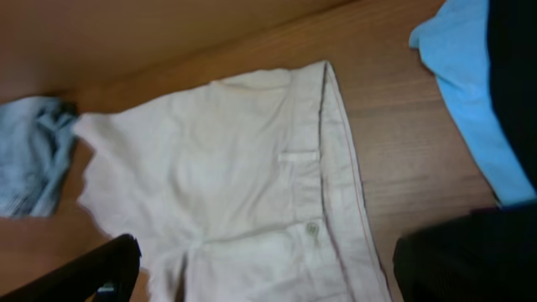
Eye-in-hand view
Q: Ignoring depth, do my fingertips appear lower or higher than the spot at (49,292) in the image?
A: higher
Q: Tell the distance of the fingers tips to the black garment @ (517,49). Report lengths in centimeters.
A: ~35.3 cm
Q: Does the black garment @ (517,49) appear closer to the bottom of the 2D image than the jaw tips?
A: no
